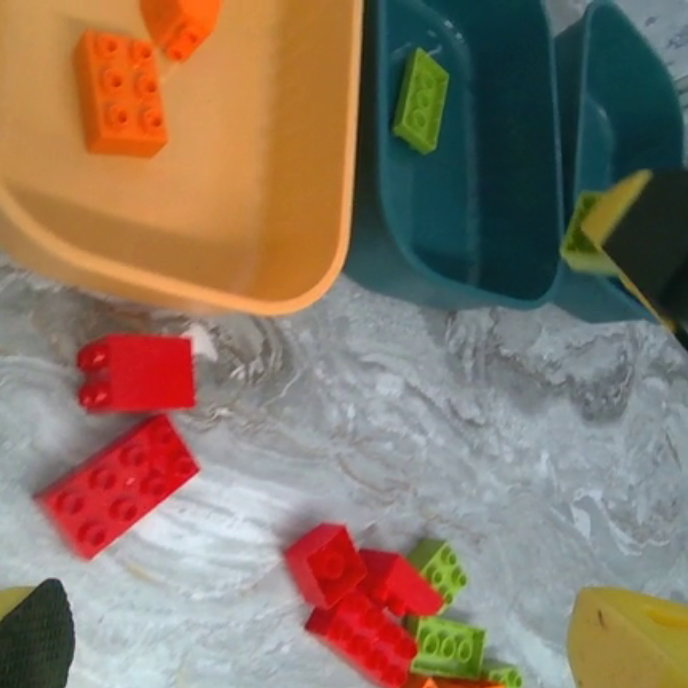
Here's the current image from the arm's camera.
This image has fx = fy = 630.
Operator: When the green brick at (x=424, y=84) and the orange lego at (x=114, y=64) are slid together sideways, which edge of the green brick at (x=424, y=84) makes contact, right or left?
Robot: Left.
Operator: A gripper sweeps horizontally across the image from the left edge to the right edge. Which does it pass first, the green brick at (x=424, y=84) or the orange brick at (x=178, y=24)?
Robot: The orange brick.
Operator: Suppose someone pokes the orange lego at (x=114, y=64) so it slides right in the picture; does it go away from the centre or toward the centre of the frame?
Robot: Toward the centre.
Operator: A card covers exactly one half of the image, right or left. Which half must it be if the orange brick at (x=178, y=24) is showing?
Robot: Right.
